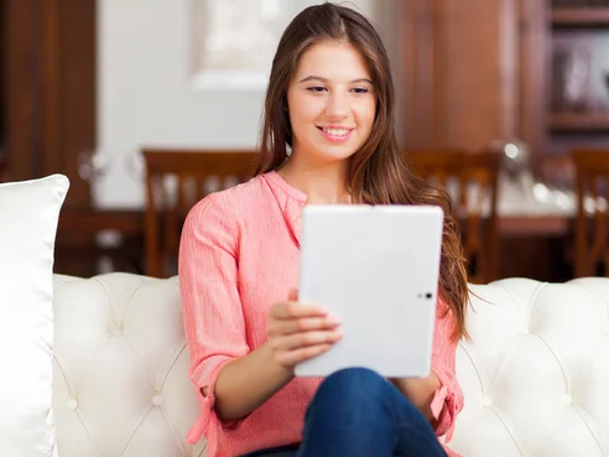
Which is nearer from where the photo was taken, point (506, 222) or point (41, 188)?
point (41, 188)

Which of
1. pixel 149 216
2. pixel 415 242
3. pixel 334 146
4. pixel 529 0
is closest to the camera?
pixel 415 242

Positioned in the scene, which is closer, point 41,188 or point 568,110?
point 41,188

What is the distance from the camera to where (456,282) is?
1701 mm

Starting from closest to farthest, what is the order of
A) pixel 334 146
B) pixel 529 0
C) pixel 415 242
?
pixel 415 242, pixel 334 146, pixel 529 0

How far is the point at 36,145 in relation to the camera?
542 centimetres

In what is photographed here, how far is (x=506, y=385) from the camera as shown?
6.05 ft

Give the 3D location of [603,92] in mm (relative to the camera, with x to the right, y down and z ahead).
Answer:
(1320, -602, 4989)

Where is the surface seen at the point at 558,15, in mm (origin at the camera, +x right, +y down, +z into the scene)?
(1089, -911, 4839)

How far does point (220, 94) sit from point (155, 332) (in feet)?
10.4

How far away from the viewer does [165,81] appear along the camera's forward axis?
16.1 feet

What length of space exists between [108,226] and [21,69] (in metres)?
2.47

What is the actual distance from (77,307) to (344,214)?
0.74m

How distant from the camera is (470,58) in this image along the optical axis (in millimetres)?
4686

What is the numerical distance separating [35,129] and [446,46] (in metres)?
2.02

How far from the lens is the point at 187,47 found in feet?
16.1

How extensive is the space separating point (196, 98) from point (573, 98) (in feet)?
5.40

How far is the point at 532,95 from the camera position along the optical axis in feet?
15.6

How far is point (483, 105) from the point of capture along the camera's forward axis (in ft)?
15.4

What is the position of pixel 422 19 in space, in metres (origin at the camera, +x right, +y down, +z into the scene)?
(0.49, -0.87, 4.72)

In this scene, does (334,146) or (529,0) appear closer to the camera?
(334,146)

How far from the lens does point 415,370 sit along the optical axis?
1.38 meters

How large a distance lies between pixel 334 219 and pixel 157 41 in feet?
12.3
